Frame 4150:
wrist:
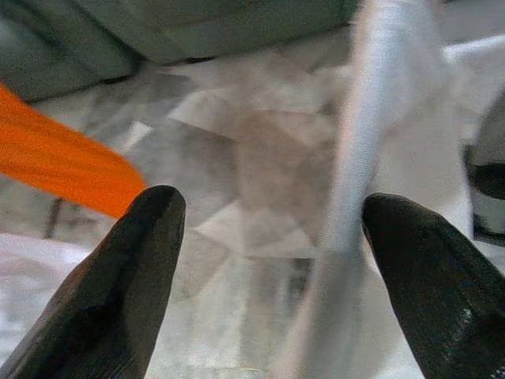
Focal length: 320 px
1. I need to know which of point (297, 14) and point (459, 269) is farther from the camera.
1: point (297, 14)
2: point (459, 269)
1: point (297, 14)
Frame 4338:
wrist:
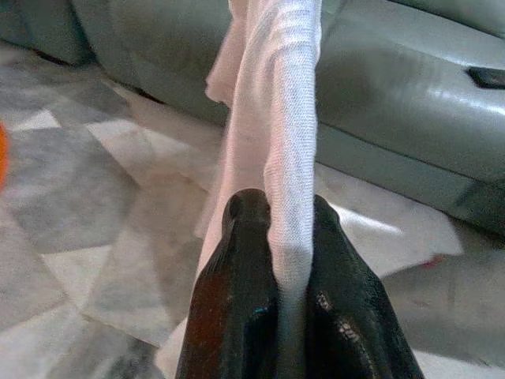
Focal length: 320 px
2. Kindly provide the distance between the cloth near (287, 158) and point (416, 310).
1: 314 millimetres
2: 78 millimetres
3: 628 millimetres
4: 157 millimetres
1: 314 millimetres
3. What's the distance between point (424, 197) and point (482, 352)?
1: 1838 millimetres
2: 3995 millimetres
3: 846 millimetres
3: 846 millimetres
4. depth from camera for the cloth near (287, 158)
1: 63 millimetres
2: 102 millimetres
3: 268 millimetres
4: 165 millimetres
1: 63 millimetres
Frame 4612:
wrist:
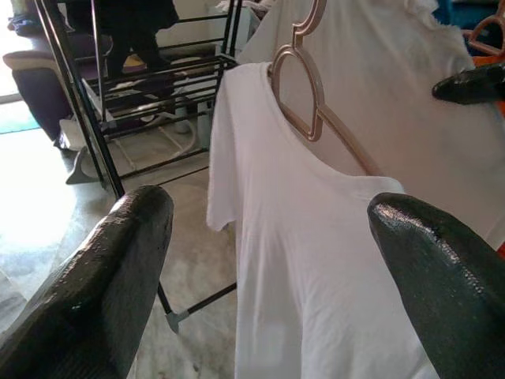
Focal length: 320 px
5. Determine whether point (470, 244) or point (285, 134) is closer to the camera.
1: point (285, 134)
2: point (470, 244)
2: point (470, 244)
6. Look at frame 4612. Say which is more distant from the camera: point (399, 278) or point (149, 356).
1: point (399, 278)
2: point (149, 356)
2: point (149, 356)
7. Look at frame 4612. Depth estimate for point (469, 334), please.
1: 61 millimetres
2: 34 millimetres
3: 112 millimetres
1: 61 millimetres
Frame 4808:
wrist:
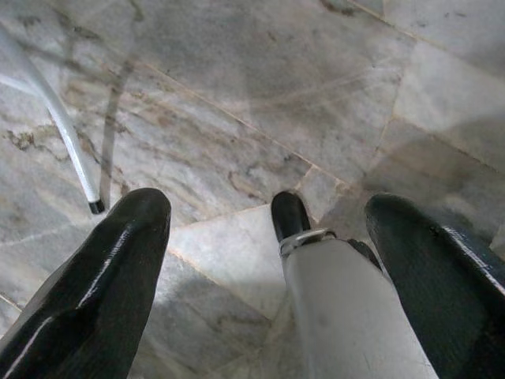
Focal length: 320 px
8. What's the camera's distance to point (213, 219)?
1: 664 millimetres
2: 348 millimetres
1: 664 millimetres
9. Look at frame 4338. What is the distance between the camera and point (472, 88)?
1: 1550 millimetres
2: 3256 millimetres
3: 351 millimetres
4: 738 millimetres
4: 738 millimetres
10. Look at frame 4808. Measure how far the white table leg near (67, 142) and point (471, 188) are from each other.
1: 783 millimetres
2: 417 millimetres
1: 783 millimetres
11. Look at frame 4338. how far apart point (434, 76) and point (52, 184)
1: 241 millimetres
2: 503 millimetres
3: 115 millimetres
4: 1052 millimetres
4: 1052 millimetres
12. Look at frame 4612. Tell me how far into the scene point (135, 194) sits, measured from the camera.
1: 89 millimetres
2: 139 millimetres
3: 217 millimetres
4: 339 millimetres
1: 89 millimetres
